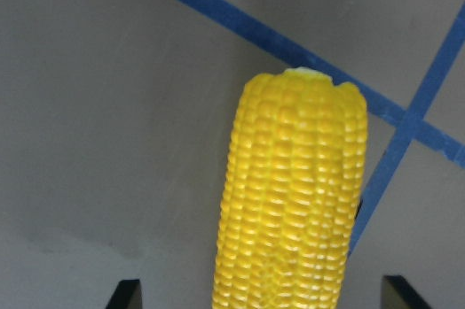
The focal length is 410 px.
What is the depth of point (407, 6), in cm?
18.9
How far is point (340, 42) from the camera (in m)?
0.18
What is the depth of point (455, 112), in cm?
19.9
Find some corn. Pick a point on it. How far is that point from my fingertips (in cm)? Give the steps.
Where the fingertips would meet: at (257, 289), depth ≈ 16.0 cm
Corn: at (293, 176), depth ≈ 14.2 cm
Ahead = object depth - fingertip depth = 14.2 - 16.0 = -1.8 cm
Right of the fingertips ≈ 1.1 cm
Down from the fingertips ≈ -4.6 cm
Straight-line distance = sqrt(ahead^2 + right^2 + down^2) = sqrt((-1.8)^2 + 1.1^2 + (-4.6)^2) = 5.1 cm
